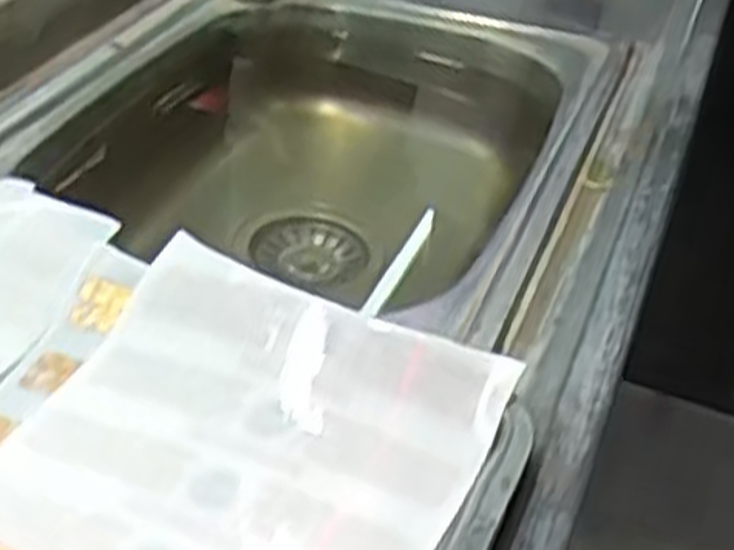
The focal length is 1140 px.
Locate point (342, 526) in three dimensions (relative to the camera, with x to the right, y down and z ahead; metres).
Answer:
(-0.010, 0.100, 0.451)

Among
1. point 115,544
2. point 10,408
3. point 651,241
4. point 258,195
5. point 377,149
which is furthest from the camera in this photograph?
point 258,195

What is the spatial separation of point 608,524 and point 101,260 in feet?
2.649

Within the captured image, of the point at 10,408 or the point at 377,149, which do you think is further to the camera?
the point at 377,149

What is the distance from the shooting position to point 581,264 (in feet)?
2.072

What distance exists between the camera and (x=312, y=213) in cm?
79.9

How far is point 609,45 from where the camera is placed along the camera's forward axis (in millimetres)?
893

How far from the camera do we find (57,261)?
0.573m

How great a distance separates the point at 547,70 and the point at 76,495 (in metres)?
0.580

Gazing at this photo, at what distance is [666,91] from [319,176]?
28.8 centimetres

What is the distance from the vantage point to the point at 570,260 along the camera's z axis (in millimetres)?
633

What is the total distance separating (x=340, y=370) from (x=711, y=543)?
0.849 m

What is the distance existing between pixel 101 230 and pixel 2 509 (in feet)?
0.606

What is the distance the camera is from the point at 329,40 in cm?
95.3

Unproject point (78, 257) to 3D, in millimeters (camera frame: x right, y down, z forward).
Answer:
(-146, -9, 572)

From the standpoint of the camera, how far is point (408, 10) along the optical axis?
966 mm

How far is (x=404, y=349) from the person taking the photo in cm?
52.2

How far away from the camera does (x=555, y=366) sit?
55.1 cm

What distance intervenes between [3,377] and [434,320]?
0.689 ft

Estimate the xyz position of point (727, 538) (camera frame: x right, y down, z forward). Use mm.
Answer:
(388, 284, 1232)

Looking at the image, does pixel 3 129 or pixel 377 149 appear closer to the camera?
pixel 3 129

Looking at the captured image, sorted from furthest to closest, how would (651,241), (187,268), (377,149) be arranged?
(377,149), (651,241), (187,268)

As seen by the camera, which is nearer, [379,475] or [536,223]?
[379,475]
